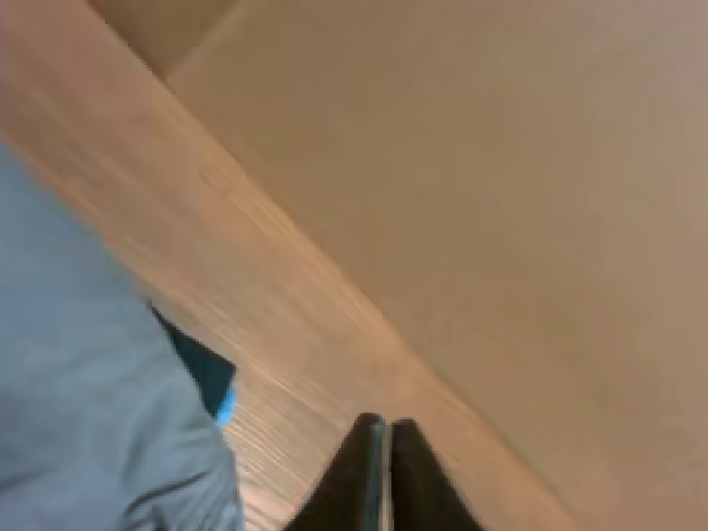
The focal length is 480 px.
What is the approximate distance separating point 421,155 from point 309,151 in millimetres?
111

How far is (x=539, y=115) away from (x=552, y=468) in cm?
58.2

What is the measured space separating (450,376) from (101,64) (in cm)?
52.5

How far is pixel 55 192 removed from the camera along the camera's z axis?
36.0cm

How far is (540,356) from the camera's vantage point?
57.7 centimetres

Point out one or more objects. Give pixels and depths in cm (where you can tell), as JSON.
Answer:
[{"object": "tan wall", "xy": [580, 193], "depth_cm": 42.7}, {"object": "grey fabric", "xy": [36, 325]}]

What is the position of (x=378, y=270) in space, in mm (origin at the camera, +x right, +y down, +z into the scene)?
(29, 6, 554)

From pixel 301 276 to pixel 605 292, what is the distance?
1.064ft

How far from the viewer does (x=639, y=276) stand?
46.7 cm

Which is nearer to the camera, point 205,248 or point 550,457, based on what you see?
point 205,248

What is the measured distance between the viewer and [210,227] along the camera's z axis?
0.450m

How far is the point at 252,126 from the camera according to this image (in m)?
0.475

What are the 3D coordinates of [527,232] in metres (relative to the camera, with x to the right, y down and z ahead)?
(0.173, -0.033, 0.467)

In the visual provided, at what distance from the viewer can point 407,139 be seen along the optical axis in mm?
438

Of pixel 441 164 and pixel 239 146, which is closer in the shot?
pixel 441 164

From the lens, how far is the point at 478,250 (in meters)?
0.498

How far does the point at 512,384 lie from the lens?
24.54 inches

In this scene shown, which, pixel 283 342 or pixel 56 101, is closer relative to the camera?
pixel 56 101
